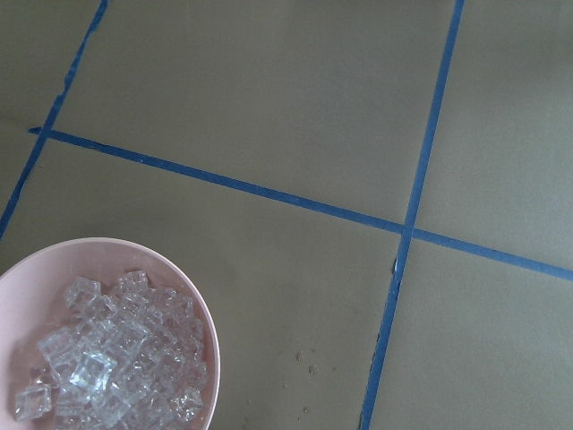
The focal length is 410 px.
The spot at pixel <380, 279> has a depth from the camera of 41.3 centimeters.
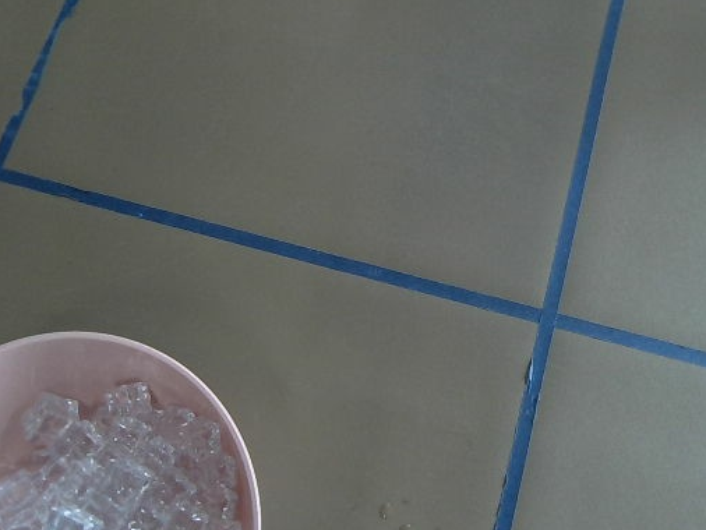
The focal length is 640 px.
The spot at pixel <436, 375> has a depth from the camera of 42.0 centimeters.
